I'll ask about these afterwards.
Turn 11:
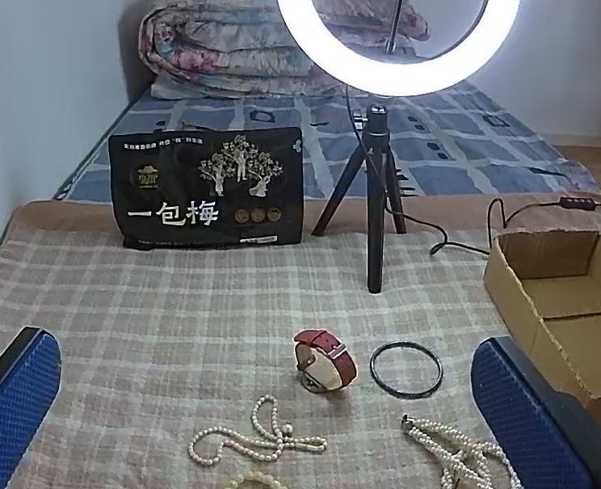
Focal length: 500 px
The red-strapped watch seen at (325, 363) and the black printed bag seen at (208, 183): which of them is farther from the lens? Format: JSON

{"estimate": "black printed bag"}

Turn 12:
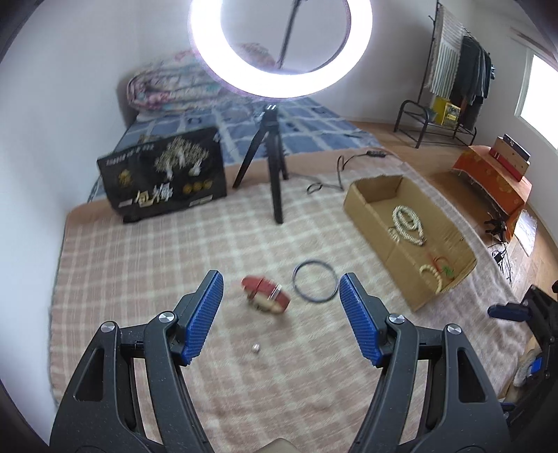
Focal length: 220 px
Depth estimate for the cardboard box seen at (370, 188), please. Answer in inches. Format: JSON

{"estimate_in": 16.3}

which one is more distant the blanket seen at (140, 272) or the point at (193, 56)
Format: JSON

{"estimate": "point at (193, 56)"}

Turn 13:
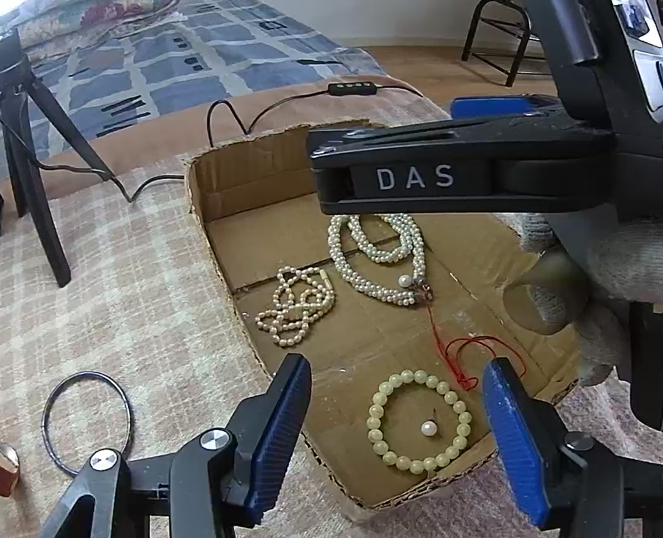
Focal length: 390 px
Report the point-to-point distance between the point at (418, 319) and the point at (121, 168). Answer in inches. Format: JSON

{"estimate_in": 13.0}

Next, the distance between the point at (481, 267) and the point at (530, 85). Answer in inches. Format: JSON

{"estimate_in": 70.6}

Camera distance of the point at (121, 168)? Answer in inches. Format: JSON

{"estimate_in": 14.2}

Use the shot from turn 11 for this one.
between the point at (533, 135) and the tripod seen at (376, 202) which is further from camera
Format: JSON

{"estimate": "point at (533, 135)"}

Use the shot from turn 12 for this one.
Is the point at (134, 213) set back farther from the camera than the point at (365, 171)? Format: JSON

{"estimate": false}

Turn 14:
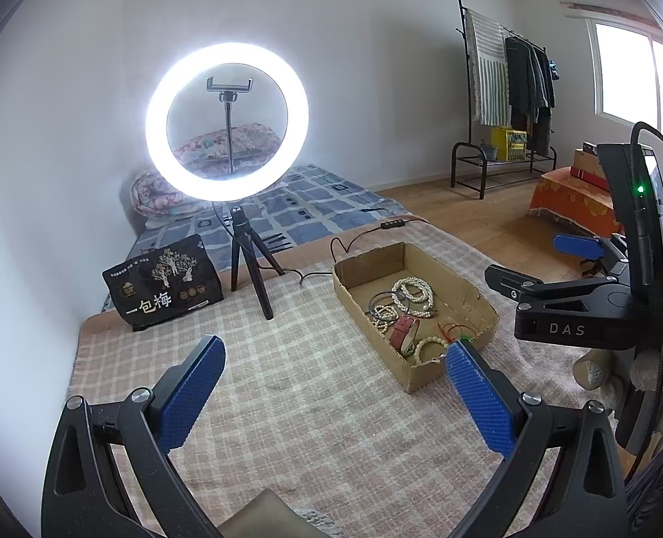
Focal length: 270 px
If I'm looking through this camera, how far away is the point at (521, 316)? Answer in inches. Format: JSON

{"estimate_in": 4.4}

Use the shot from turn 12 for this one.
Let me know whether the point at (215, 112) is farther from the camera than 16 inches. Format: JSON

{"estimate": true}

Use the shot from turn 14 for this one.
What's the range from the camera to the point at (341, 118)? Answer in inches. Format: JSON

{"estimate_in": 62.8}

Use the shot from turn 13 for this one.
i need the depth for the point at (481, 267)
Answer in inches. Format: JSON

{"estimate_in": 10.4}

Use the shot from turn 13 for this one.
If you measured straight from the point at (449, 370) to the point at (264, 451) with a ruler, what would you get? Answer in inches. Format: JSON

{"estimate_in": 6.8}

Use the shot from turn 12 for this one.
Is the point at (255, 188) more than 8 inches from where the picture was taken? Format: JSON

{"estimate": true}

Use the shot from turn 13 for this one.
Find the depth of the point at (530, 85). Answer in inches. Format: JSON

{"estimate_in": 62.0}

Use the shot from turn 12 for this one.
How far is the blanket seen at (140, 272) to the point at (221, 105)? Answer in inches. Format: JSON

{"estimate_in": 35.1}

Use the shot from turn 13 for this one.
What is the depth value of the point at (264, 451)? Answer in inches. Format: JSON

{"estimate_in": 3.1}

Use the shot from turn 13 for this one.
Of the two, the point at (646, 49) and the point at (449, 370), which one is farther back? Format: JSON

{"estimate": "point at (449, 370)"}

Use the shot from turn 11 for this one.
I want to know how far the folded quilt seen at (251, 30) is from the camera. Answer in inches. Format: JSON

{"estimate_in": 45.3}

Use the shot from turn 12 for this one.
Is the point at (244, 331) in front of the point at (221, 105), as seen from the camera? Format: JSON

{"estimate": true}

